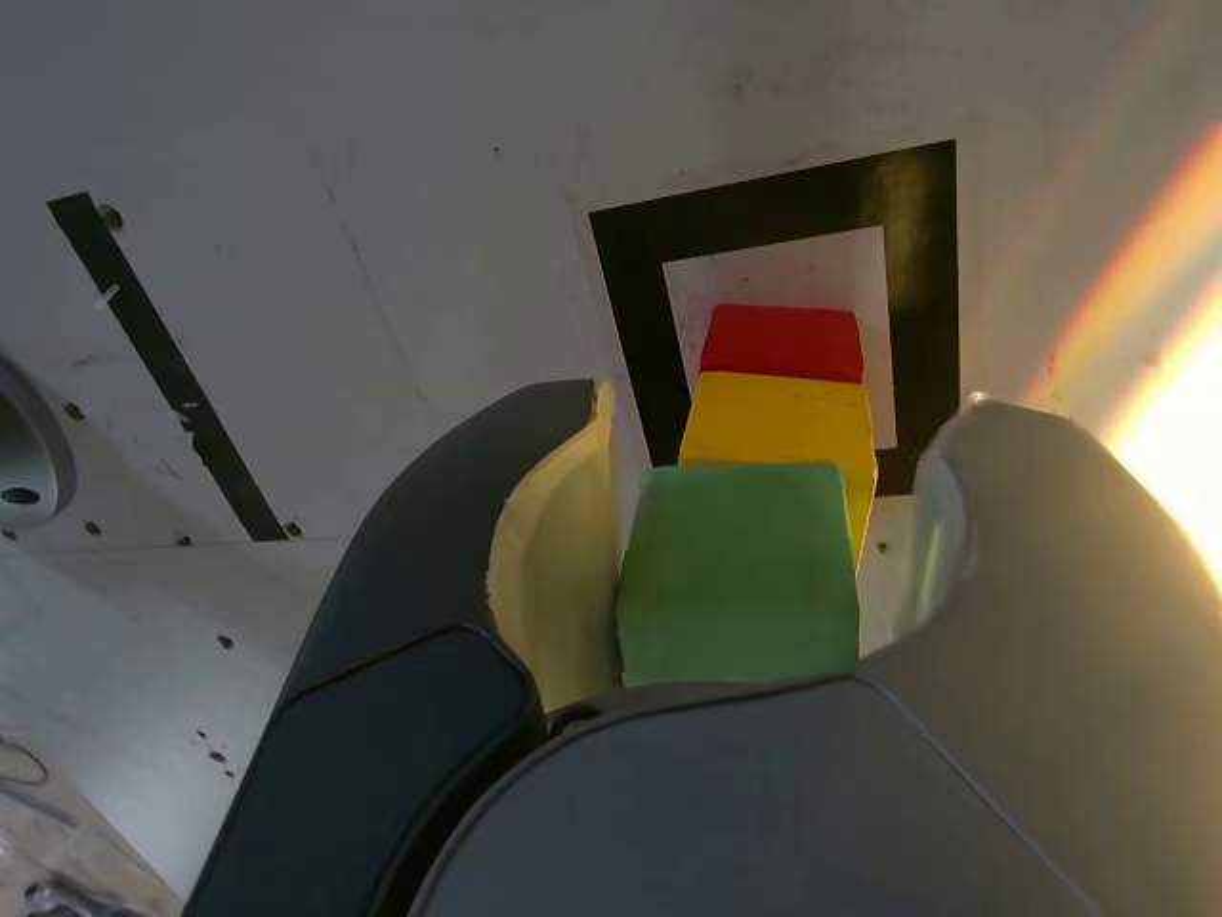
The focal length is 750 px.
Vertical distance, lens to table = 212 mm
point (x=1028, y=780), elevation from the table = 173 mm
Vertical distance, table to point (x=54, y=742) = 0 mm
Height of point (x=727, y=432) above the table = 67 mm
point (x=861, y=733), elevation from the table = 172 mm
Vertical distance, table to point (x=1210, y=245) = 0 mm
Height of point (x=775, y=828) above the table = 181 mm
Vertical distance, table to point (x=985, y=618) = 158 mm
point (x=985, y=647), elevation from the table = 161 mm
